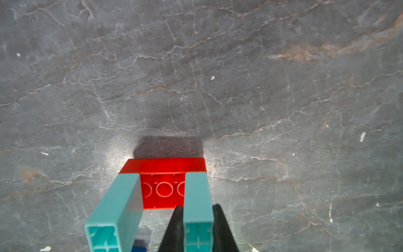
Prompt: I'm wondering how far the cyan leg @ [197, 189] is from the spot at [40, 2].
1) 15.0 cm 2) 8.3 cm
Response: 1

Prompt: I want to know how far the spot at [372, 1] is from the spot at [301, 197].
1) 7.3 cm 2) 15.7 cm
Response: 2

Prompt: Compute the depth of the cyan leg @ [197, 189] in camera coordinates.
1) 4.3 cm 2) 9.5 cm
Response: 2

Prompt: Using depth, how far is the spot at [244, 170] from the spot at [205, 54]?
1) 6.3 cm 2) 15.9 cm 3) 25.3 cm 4) 10.1 cm
Response: 4

Prompt: Work out how far the spot at [363, 195] is from the spot at [101, 247].
1) 33.1 cm 2) 23.1 cm
Response: 2

Prompt: nearer the camera? the spot at [205, 54] or the spot at [101, 247]
1) the spot at [101, 247] 2) the spot at [205, 54]
Response: 1

Prompt: Need depth of the spot at [244, 170] from the camera.
1) 27.5 cm 2) 51.8 cm 3) 7.8 cm 4) 14.6 cm
Response: 4

